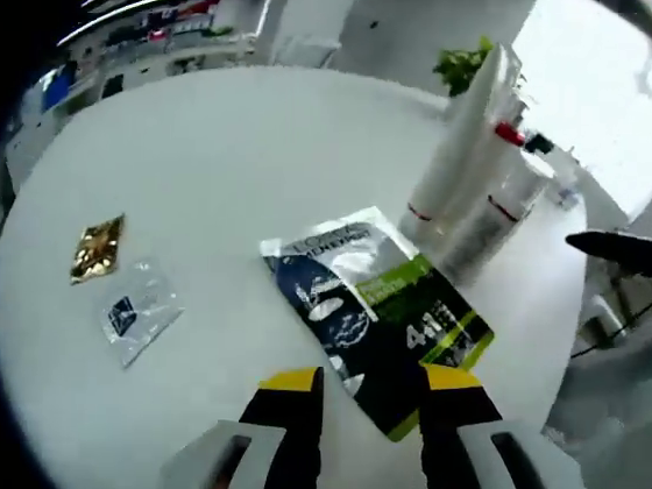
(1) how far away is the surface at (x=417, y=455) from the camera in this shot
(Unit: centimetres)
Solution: 9.4 cm
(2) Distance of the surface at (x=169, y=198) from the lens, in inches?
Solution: 7.8 in
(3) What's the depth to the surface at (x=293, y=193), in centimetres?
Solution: 23.1 cm
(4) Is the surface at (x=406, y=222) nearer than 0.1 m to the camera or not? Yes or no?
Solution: no
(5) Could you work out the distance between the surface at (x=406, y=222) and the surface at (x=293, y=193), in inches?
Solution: 4.3 in
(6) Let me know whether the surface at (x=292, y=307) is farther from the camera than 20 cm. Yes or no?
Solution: no
